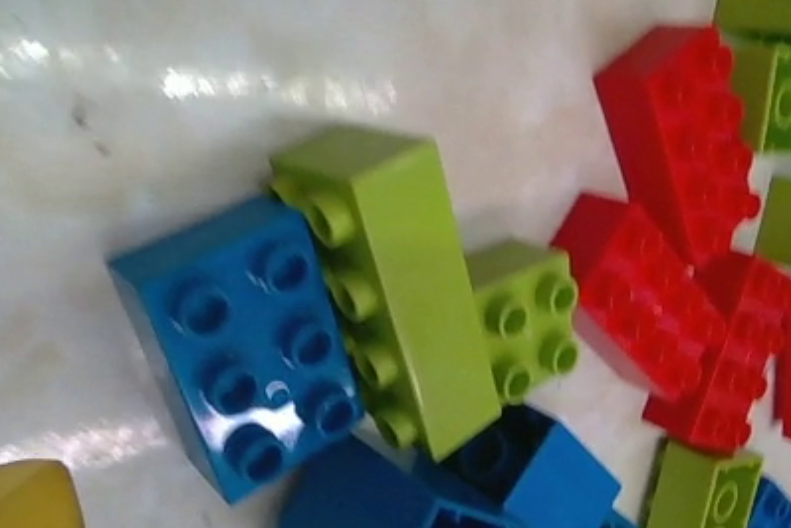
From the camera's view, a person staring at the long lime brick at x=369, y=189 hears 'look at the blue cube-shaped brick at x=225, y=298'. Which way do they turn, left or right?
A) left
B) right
A
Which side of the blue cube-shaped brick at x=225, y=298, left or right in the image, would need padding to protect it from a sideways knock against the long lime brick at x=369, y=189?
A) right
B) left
A
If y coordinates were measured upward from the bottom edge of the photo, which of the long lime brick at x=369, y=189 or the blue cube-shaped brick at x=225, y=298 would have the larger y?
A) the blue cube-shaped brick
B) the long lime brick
B
